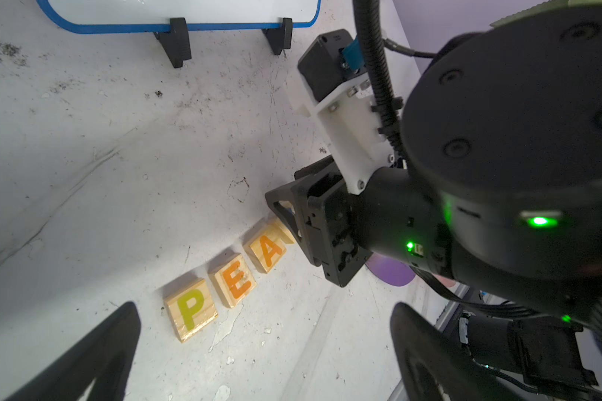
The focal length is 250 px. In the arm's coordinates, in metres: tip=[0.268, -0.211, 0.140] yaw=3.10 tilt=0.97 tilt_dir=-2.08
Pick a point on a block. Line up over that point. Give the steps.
Block: at (191, 304)
Where the gripper would land: (186, 297)
Gap right in the picture ≈ 0.003 m
Gap up in the picture ≈ -0.005 m
Picture right, in the arm's axes = (cos(yaw), sin(yaw)) = (cos(3.10), sin(3.10)) = (-0.999, 0.042)
Picture up, in the arm's axes = (-sin(yaw), cos(yaw)) = (-0.042, -0.999)
Move = gap right × picture right + gap up × picture up = 0.003 × (-0.999, 0.042) + (-0.005) × (-0.042, -0.999) = (-0.003, 0.005) m
Goal = tip + move = (0.268, -0.211) + (-0.003, 0.005) = (0.265, -0.206) m
Length of the move = √((-0.003)² + 0.005²) = 0.006 m
Lined up already (within 0.02 m)? 0.006 < 0.02, so yes
